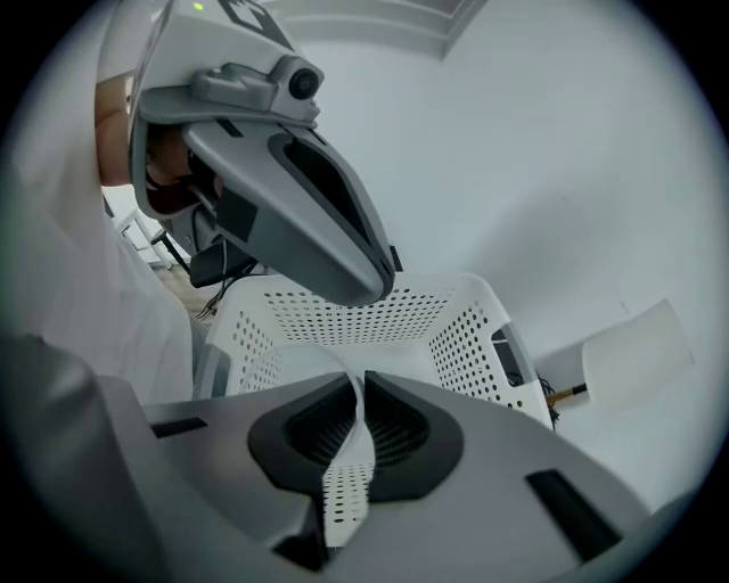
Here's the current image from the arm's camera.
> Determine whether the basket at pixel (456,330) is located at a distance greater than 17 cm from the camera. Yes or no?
Yes
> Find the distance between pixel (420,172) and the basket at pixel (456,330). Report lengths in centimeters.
Approx. 67.6 cm
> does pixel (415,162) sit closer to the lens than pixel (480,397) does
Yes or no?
No
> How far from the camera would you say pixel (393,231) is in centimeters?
Approx. 83.7 cm
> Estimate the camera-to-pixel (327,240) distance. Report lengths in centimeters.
Approx. 7.3 cm
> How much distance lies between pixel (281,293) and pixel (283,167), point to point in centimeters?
Approx. 17.1 cm
